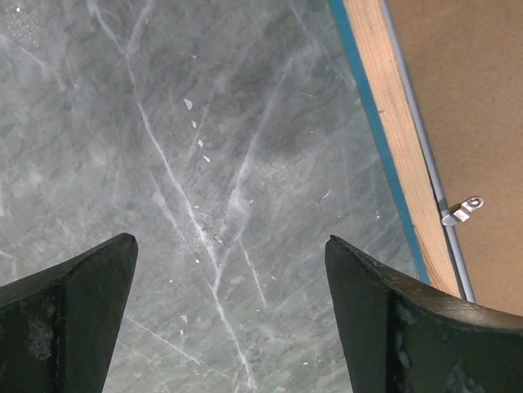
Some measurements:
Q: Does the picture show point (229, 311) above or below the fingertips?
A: below
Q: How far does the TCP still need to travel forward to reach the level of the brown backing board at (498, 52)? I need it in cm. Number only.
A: 8.3
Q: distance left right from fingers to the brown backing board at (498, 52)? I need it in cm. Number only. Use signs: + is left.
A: -13.0
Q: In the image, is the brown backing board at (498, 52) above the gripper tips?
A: yes
